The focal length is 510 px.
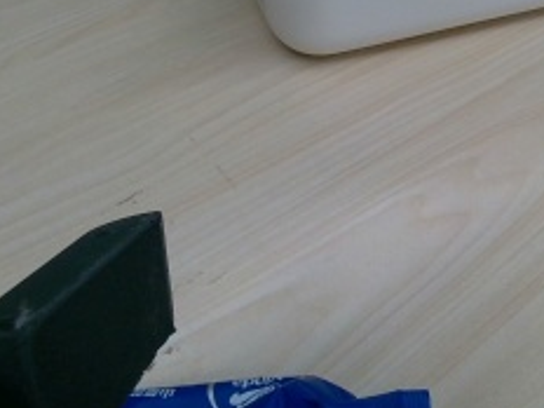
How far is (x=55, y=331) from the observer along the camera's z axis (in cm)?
6.9

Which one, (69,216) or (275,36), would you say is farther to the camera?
(275,36)

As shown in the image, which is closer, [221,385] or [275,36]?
[221,385]

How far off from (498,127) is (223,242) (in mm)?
155

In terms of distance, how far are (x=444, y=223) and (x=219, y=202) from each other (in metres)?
0.108

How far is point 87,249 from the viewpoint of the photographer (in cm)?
8.4

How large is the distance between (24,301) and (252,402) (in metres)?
0.092

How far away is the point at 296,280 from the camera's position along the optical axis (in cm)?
22.2

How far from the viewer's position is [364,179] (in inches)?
9.81

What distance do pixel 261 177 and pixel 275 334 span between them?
0.083 m

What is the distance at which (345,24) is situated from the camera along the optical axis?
281 millimetres

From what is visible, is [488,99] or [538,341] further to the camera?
[488,99]

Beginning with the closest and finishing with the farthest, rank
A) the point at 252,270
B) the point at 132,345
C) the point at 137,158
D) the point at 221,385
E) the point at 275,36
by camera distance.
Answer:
the point at 132,345 → the point at 221,385 → the point at 252,270 → the point at 137,158 → the point at 275,36

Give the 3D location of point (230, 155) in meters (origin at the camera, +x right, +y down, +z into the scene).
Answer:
(-0.020, -0.025, 0.270)

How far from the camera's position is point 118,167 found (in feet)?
0.904

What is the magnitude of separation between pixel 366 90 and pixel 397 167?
0.060 meters

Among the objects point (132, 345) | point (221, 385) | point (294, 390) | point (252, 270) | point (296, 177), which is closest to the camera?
point (132, 345)

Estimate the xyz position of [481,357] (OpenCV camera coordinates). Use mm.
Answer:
(82, 61, 189)

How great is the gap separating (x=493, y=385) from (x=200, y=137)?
187 mm

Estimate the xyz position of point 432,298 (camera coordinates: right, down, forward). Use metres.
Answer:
(0.068, 0.040, 0.207)

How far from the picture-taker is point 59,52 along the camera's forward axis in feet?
1.118

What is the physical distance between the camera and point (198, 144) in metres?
0.278

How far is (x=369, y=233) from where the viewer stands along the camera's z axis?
23.0cm
